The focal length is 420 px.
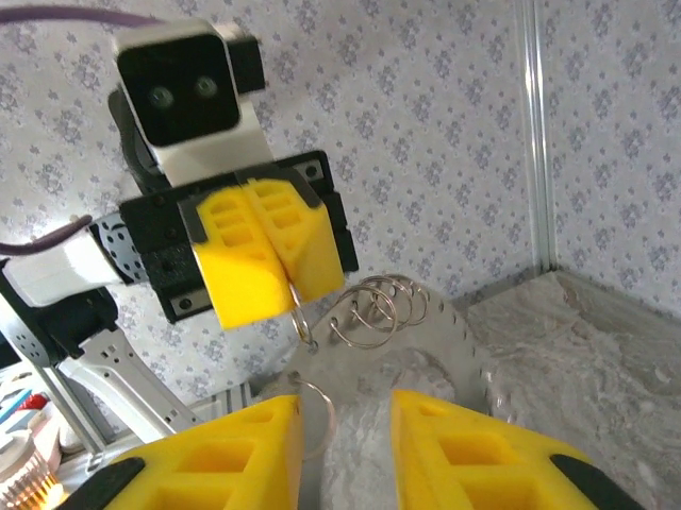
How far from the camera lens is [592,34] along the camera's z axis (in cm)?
68.7

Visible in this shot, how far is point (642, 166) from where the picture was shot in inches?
26.94

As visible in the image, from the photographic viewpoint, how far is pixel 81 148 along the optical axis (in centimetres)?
64.3

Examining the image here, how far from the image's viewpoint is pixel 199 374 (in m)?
0.817

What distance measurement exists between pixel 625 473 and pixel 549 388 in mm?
156

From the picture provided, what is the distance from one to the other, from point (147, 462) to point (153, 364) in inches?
31.79

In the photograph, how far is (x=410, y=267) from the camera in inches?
35.00

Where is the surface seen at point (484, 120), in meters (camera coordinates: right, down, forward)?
(0.286, -0.270, 0.828)

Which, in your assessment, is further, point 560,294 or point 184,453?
point 560,294

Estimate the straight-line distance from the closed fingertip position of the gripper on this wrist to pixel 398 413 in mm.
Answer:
15

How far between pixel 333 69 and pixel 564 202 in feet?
1.827

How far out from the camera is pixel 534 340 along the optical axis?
750 mm

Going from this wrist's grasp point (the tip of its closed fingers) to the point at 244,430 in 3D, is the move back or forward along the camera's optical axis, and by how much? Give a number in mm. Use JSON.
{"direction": "back", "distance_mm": 20}

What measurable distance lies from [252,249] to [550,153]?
889 mm

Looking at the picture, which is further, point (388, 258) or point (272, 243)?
point (388, 258)

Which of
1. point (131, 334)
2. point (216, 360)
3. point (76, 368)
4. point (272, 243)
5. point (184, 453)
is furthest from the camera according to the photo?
point (216, 360)

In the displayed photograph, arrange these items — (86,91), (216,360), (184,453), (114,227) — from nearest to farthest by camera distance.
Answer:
1. (184,453)
2. (114,227)
3. (86,91)
4. (216,360)

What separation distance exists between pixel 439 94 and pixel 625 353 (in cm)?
55.2

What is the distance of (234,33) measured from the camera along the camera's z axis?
177 mm

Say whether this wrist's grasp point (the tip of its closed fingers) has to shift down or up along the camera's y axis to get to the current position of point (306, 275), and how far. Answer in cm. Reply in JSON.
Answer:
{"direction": "up", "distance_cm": 2.9}

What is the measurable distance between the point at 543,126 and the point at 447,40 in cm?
27.0

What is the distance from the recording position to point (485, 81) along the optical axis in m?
0.802

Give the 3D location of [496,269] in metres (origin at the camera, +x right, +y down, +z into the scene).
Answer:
(0.359, 0.032, 0.965)

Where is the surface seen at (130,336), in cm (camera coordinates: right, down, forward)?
(-38.4, 14.7, 75.1)

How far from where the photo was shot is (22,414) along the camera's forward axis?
0.875 m

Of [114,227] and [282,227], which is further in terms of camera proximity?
[114,227]

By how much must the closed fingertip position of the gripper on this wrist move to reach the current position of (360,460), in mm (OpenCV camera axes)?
(26, 271, 524)
